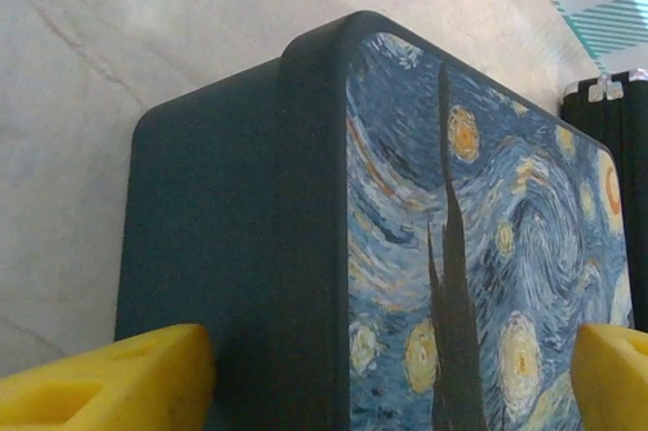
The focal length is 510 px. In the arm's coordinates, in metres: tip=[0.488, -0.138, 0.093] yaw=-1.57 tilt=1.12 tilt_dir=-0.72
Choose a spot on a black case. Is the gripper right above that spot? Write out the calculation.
Black case: at (618, 109)
Going straight down, the gripper lands at: (390, 353)
Error right in the picture ≈ 0.283 m
Error up in the picture ≈ 0.143 m
Picture right, in the arm's axes = (cos(yaw), sin(yaw)) = (cos(-1.57), sin(-1.57)) = (0.001, -1.000)
Picture up, in the arm's axes = (-sin(yaw), cos(yaw)) = (1.000, 0.001)
Move = error right · picture right + error up · picture up = 0.283 · (0.001, -1.000) + 0.143 · (1.000, 0.001) = (0.143, -0.283) m
New position = tip + move = (0.488, -0.138) + (0.143, -0.283) = (0.631, -0.421) m
Distance to move = √(0.143² + (-0.283)²) = 0.317 m
Lined up (within 0.02 m)? 0.317 ≥ 0.02, so no
